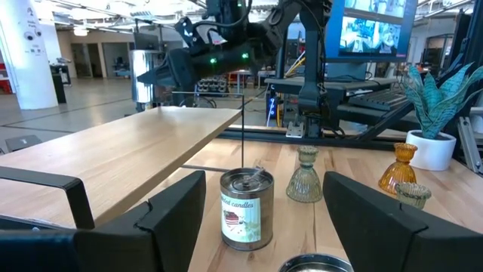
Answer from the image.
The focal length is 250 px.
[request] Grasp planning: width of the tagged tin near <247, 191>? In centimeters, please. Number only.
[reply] 6.6
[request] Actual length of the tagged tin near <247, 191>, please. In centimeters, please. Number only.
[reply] 10.7
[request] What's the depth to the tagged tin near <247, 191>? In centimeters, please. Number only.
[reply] 29.9
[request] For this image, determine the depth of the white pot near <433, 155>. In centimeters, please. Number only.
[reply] 55.9
